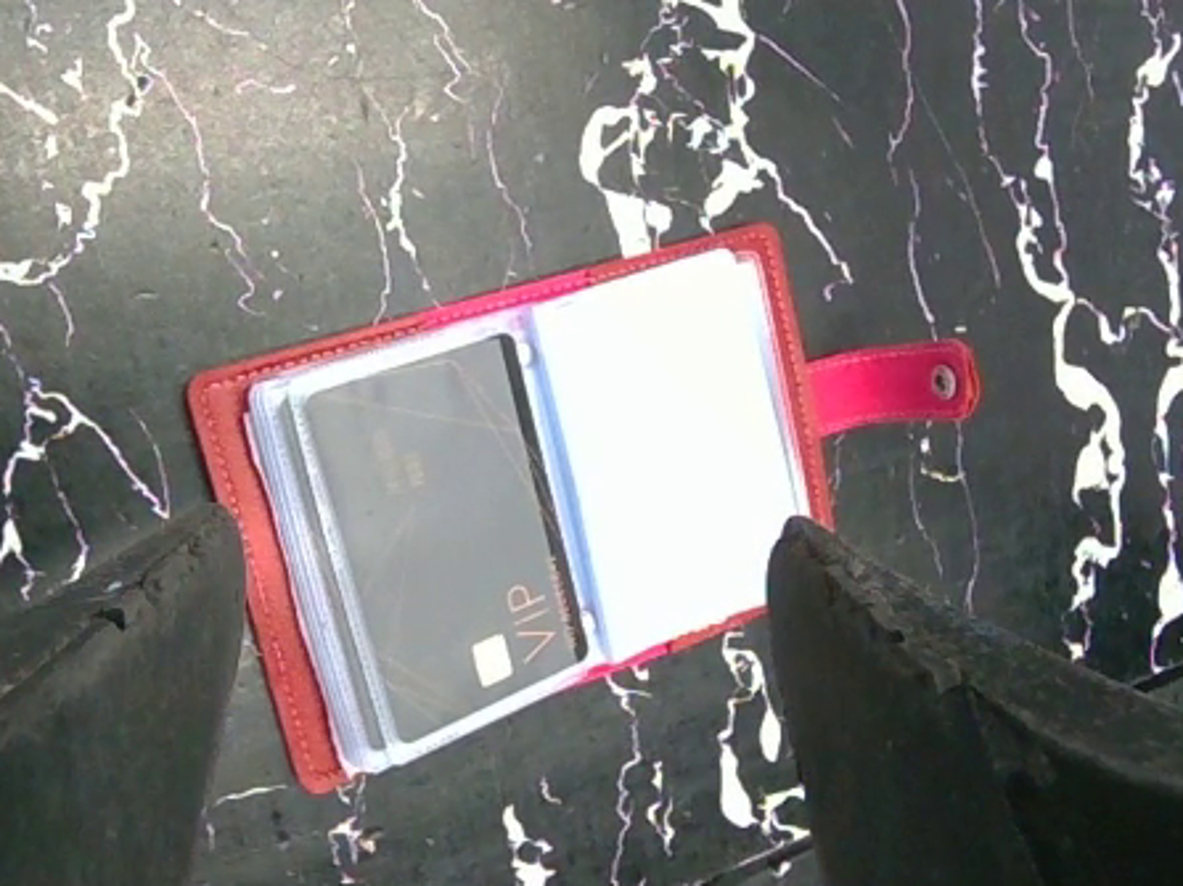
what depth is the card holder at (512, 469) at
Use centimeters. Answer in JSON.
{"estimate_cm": 27.5}
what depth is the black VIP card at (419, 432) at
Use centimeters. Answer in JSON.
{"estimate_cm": 26.3}
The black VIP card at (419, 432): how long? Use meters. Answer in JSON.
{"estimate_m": 0.084}
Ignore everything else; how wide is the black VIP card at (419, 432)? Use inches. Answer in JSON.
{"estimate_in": 2.1}
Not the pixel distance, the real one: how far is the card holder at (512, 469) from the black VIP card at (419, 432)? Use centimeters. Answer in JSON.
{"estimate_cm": 2.6}
